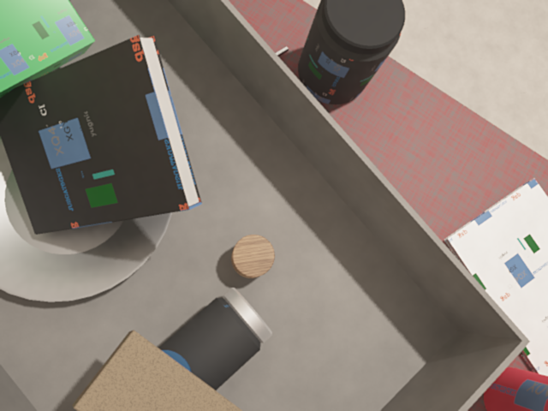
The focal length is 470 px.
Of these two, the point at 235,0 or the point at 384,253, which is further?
the point at 235,0

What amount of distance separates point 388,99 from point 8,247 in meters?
0.465

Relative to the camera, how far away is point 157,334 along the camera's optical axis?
1.633ft

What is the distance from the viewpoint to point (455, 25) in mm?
1448

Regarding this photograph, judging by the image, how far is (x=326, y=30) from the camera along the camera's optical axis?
0.456 meters

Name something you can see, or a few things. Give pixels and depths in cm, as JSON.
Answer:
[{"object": "cylinder", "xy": [253, 256], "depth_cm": 48.6}, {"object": "jar", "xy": [348, 46], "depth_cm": 45.0}, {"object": "book", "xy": [98, 141], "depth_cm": 40.8}]

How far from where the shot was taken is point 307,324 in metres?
0.519

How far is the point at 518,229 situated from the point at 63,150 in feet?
1.678

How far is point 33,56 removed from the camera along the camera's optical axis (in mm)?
416

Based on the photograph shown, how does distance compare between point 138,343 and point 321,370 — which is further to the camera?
point 321,370

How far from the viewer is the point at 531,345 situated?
0.539 meters

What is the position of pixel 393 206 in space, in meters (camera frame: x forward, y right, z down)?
(0.452, 0.115, 0.001)

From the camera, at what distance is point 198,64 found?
1.838 ft

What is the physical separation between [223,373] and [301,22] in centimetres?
42.5

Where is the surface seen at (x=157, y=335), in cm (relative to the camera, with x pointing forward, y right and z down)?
(49.8, -12.3, 13.8)

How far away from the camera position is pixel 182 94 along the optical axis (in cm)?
55.1

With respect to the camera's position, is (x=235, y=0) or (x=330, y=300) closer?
(x=330, y=300)

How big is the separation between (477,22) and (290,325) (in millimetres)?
1328
